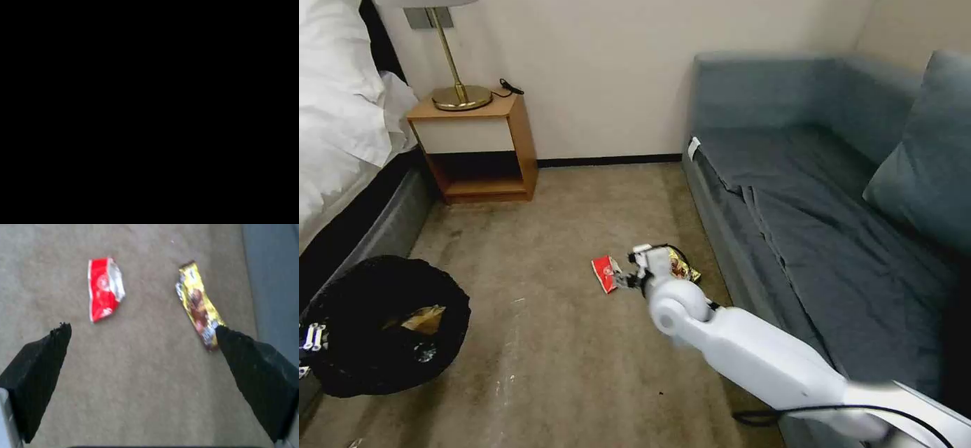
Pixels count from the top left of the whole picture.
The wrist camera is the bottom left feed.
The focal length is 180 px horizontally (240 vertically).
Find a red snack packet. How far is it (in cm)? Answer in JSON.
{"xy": [104, 288], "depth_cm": 47.9}
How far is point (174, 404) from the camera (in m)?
0.40
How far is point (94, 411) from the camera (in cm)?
38.7
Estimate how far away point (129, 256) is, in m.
0.58
